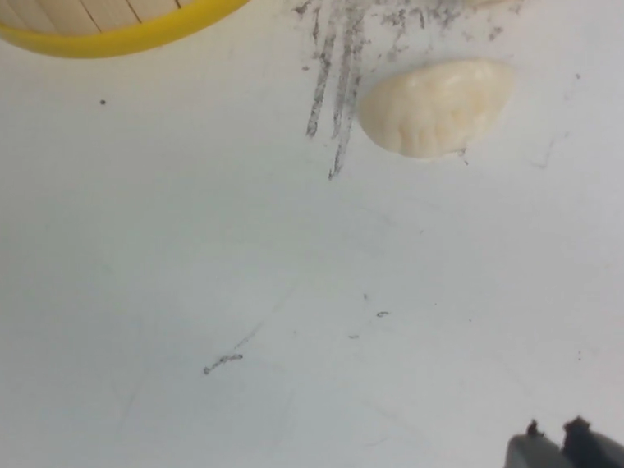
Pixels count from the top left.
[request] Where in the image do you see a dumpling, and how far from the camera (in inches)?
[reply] (434, 107), 10.4 inches
